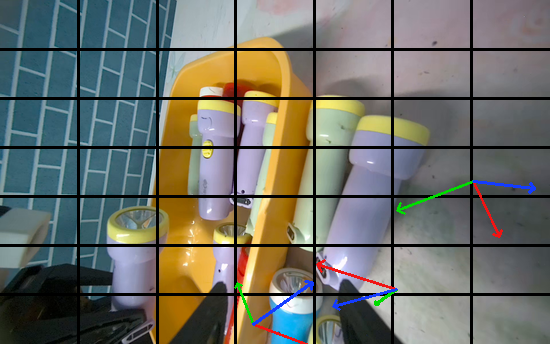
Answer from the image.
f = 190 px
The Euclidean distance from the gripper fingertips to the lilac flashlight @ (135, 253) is 0.143m.
